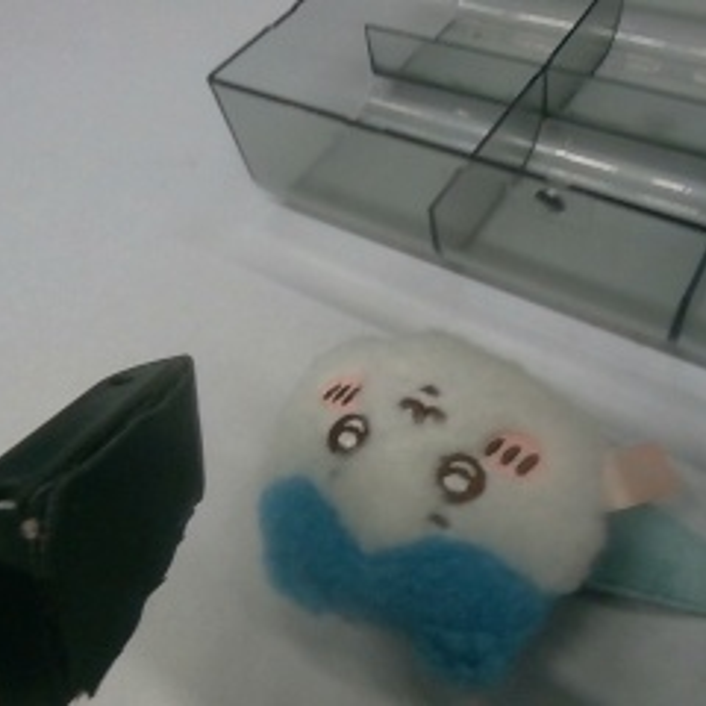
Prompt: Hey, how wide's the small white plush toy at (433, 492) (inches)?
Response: Around 2.4 in across.

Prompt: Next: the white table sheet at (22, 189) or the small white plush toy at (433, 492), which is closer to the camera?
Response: Pretty sure it's the small white plush toy.

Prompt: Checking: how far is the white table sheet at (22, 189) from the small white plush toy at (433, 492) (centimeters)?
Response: Approximately 19.0 cm.

